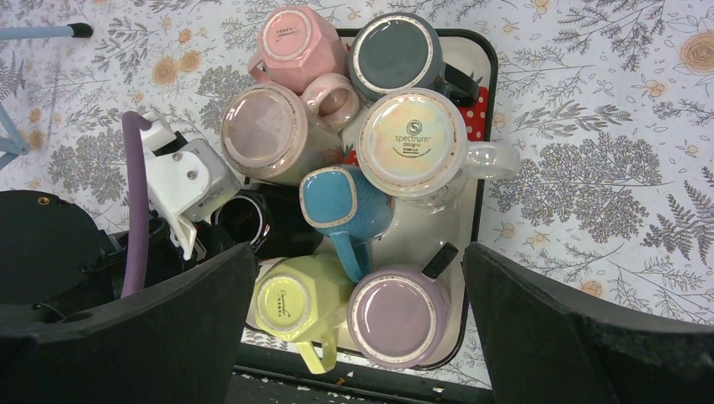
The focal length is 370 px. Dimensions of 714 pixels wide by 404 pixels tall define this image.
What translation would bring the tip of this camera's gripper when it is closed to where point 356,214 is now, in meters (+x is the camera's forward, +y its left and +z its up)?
(0.158, 0.002, 0.012)

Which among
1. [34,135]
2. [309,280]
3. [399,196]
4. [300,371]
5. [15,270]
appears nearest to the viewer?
[15,270]

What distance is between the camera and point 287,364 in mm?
424

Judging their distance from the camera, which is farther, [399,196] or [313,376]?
[313,376]

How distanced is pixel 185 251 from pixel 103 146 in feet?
1.215

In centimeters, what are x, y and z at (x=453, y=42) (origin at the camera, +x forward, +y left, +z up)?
(38.7, -9.9, 17.5)

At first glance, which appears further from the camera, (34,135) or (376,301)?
(34,135)

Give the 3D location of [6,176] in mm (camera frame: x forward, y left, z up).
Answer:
(547, 537, 45)

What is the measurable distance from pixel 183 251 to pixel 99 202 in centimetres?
34.4

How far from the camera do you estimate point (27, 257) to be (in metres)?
0.161

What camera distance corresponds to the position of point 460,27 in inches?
15.68

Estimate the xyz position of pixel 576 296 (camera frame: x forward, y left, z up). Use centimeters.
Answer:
(8.9, -5.3, -2.2)

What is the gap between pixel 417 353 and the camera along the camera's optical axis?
0.290 m

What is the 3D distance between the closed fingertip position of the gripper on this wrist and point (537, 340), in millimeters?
77

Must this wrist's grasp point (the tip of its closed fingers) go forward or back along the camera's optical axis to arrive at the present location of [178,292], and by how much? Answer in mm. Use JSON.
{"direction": "back", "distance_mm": 58}

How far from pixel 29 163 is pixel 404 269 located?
592 millimetres

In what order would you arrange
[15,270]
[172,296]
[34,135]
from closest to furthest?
[172,296] → [15,270] → [34,135]

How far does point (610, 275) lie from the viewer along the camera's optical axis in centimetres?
34.4

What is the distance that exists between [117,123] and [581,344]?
595mm

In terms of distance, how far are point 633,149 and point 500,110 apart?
13.0cm

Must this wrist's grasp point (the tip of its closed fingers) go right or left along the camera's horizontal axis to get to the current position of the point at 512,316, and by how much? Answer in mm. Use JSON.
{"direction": "right", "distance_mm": 43}

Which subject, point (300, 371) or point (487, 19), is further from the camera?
point (300, 371)

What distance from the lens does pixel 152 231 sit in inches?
10.16

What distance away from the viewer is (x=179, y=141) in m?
0.242

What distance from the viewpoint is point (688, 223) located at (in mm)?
332

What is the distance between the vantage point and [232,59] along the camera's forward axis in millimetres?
465

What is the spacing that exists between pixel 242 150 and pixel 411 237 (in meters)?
0.192
